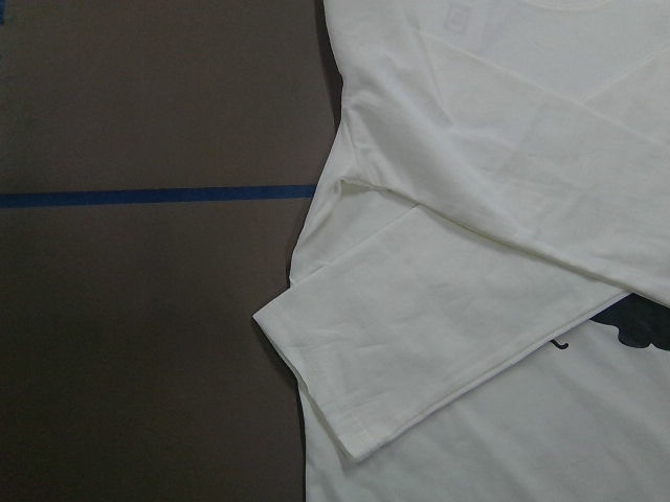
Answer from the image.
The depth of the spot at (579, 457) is 316 millimeters.
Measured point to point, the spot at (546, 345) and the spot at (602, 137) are 176 millimeters apart.
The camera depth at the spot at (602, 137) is 384 millimeters.
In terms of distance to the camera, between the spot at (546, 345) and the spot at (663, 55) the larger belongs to the spot at (663, 55).
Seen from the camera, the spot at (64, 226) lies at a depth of 328 millimeters.
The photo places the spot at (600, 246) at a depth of 353 millimeters.
